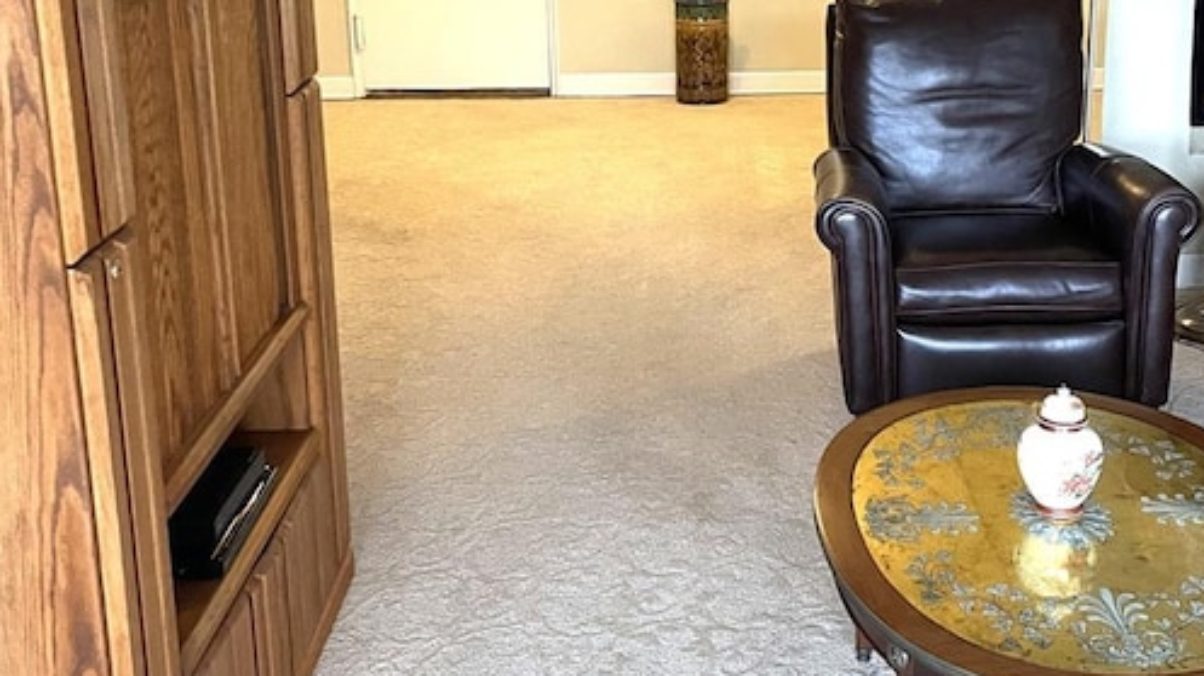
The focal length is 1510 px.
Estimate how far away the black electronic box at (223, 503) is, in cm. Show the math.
Edge pixels: (256, 444), (179, 582)
Physical size: about 23.0 cm
Apparent size = sqrt((256 - 179)^2 + (582 - 444)^2) = 158 px
Distance from the camera = focal length * physical size / apparent size = 1510 * 23.0 / 158 = 219.8 cm
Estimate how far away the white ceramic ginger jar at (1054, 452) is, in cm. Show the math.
Edge pixels: (1063, 386), (1062, 518)
Physical size: about 19.1 cm
Apparent size = sqrt((1063 - 1062)^2 + (518 - 386)^2) = 132 px
Distance from the camera = focal length * physical size / apparent size = 1510 * 19.1 / 132 = 218.5 cm
